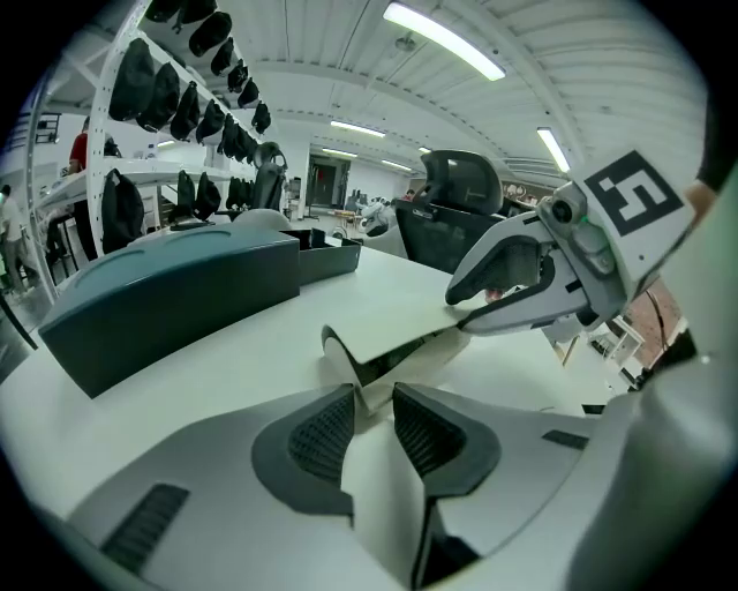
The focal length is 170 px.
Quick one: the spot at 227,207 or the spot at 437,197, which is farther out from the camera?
The spot at 227,207.
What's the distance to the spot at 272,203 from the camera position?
111.7 centimeters.
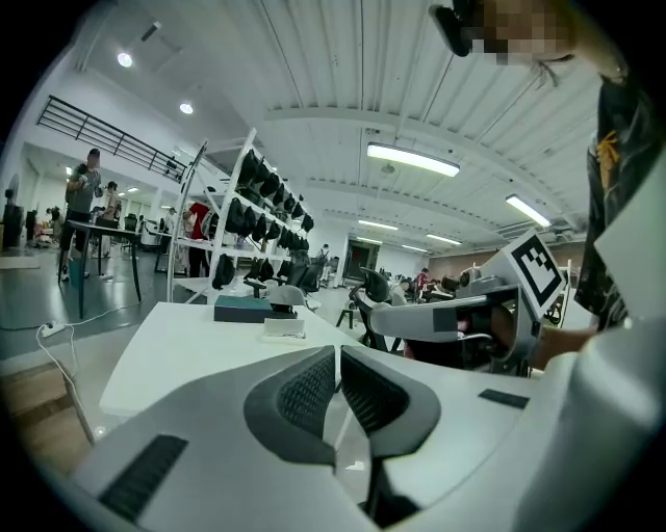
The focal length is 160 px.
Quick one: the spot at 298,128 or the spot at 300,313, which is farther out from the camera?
The spot at 298,128.
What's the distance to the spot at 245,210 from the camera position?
117.9 centimeters.
